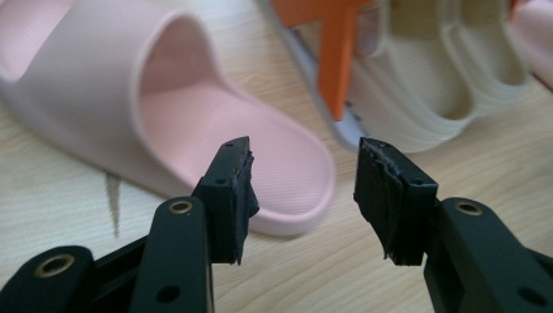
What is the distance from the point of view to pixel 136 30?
146 mm

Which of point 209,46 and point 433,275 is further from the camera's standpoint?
point 209,46

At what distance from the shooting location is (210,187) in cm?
7.6

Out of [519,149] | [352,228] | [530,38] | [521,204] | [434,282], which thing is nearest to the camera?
[434,282]

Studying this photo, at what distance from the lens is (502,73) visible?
0.277 meters

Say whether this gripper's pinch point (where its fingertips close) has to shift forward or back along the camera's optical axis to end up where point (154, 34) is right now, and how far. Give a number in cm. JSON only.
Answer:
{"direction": "forward", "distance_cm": 3.3}

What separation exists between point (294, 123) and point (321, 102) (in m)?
0.057

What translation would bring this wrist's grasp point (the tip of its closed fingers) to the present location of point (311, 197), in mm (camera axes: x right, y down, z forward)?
(14, 26, 83)

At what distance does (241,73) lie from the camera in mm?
254

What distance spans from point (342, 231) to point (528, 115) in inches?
12.68

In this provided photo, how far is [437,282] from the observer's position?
0.231ft

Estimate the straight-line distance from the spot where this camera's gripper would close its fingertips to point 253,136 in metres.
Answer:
0.095

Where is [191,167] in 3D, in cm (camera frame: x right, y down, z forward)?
(-5.5, 0.7, 18.2)

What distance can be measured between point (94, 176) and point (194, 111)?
0.259 feet

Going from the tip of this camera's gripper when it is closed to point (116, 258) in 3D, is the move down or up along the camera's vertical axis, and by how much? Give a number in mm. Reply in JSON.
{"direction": "down", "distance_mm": 22}

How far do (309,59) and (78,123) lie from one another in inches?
7.69

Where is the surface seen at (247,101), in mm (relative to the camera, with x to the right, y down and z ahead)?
(-22, -41, 210)

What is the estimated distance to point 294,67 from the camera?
0.904 ft

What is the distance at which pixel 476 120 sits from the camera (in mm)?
325

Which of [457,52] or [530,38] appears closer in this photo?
[457,52]

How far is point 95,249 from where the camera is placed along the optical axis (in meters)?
0.172

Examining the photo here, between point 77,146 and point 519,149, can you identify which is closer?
point 77,146

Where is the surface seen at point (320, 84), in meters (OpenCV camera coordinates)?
(0.038, -0.064, 0.250)

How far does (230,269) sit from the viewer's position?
7.47 inches

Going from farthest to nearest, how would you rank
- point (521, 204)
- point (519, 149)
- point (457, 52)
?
point (519, 149) > point (521, 204) > point (457, 52)

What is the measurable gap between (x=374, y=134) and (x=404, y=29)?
10.2 centimetres

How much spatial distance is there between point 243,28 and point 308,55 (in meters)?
0.070
